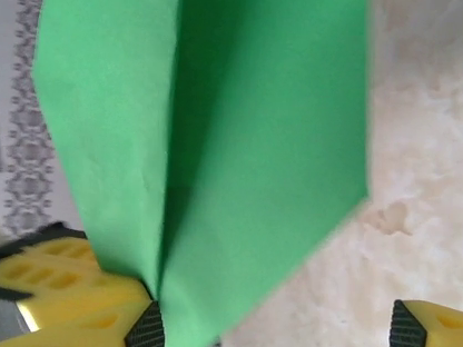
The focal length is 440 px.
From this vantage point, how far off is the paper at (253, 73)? 5 inches
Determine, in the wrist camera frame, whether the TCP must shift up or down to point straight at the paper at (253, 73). up
